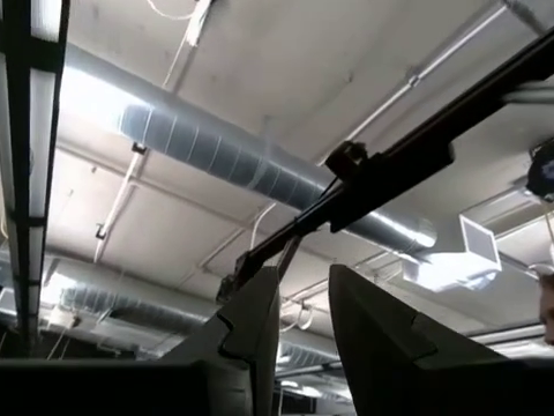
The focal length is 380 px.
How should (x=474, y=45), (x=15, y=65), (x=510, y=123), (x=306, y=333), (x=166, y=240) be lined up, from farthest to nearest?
(x=306, y=333) → (x=166, y=240) → (x=510, y=123) → (x=474, y=45) → (x=15, y=65)

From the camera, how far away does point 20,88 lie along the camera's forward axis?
1113 mm

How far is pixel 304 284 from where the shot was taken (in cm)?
410.1

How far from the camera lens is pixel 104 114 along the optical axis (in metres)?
1.717

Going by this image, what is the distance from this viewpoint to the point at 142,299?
4.389 metres

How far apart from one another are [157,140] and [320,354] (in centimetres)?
378.6

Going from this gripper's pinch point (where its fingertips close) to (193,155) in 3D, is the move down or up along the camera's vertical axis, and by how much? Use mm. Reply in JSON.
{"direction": "up", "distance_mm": 288}

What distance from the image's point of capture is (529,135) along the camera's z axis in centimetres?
212.5

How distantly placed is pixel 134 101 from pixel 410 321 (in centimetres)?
181.4

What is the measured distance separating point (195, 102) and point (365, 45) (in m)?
1.000

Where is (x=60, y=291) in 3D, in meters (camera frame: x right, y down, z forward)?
(-2.523, 0.975, 4.241)

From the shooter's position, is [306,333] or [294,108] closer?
[294,108]

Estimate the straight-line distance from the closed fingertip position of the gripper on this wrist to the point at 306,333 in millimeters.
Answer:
4988

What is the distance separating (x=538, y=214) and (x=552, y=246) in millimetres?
484

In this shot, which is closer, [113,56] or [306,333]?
[113,56]

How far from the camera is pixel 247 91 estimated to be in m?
2.127

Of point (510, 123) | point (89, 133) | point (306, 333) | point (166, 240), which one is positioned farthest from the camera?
point (306, 333)

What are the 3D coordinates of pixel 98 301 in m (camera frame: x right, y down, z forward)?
(-2.135, 1.111, 4.374)

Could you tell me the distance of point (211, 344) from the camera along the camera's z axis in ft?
0.200

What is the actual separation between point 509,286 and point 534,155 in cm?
162.3

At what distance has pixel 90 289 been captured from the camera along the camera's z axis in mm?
4199

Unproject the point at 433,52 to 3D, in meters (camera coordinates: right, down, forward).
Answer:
(0.757, -0.753, 1.834)

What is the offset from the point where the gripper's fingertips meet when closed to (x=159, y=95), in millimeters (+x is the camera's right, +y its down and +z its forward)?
(-560, -550, 1636)

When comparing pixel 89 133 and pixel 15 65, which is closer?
pixel 15 65

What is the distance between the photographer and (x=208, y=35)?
1846 mm

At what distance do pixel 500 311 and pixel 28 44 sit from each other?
4.297 metres

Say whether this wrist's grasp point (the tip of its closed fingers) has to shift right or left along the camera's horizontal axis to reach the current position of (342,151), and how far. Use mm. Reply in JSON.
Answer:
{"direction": "right", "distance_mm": 93}
